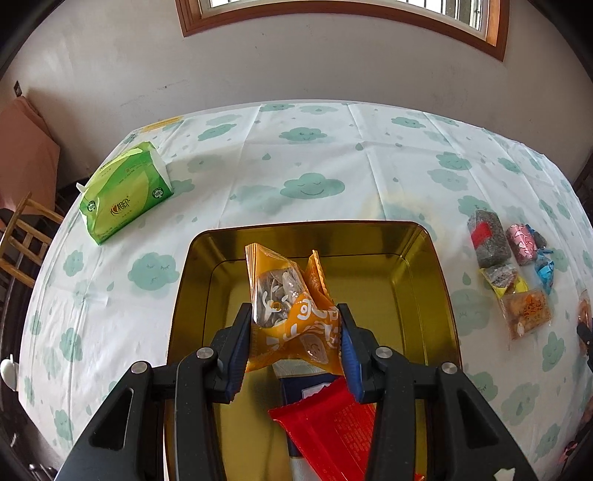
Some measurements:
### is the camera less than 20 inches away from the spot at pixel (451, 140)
Yes

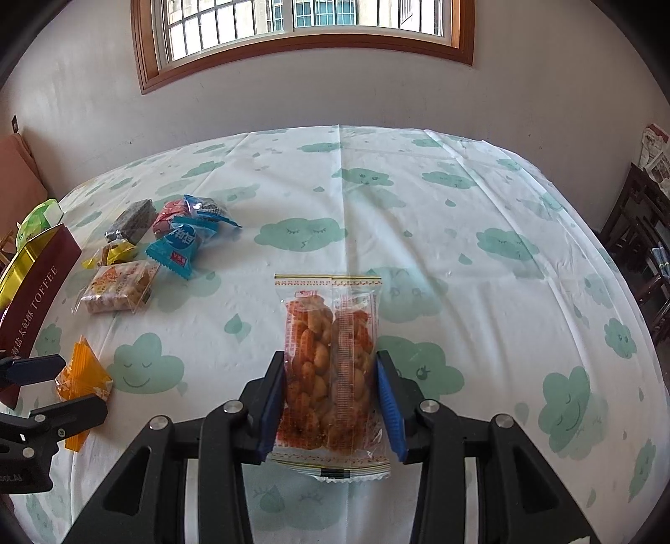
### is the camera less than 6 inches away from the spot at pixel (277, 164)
No

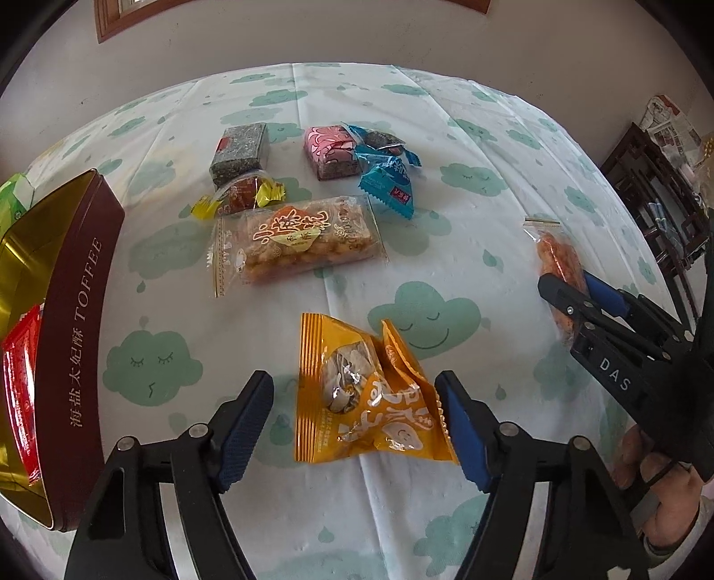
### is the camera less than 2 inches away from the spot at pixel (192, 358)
No

